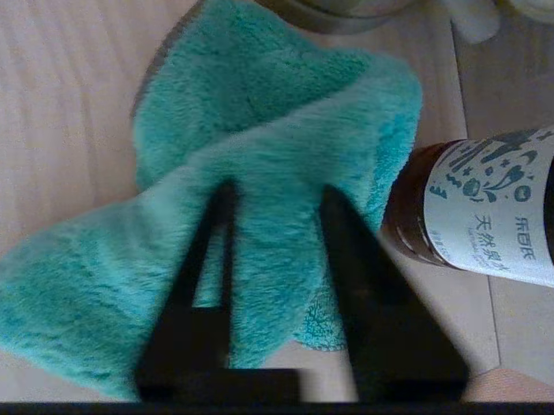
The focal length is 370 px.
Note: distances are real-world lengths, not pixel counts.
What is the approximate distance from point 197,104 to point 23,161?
84 mm

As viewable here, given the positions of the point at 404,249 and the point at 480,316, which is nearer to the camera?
the point at 404,249

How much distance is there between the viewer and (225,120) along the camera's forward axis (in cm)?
14.7

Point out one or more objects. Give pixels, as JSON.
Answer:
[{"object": "crumpled teal terry cloth", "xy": [247, 144]}]

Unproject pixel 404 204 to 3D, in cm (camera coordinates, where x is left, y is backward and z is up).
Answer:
(-6.0, -17.9, 0.1)

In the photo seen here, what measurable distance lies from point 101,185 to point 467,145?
6.48 inches

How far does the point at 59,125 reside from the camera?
0.160 meters

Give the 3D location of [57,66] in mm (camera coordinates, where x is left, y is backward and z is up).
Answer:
(100, -160, 64)

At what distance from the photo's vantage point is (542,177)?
0.124m

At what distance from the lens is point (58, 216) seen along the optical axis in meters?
0.160

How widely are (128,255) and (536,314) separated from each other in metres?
0.223

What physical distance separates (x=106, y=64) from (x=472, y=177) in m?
0.166

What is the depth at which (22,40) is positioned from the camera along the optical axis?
15.5cm

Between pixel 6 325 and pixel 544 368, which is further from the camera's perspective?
pixel 544 368

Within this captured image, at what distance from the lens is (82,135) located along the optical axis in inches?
6.45

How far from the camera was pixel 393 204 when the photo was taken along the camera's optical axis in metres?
0.187

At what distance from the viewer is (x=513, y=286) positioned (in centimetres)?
22.6

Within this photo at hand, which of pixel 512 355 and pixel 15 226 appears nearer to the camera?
pixel 15 226
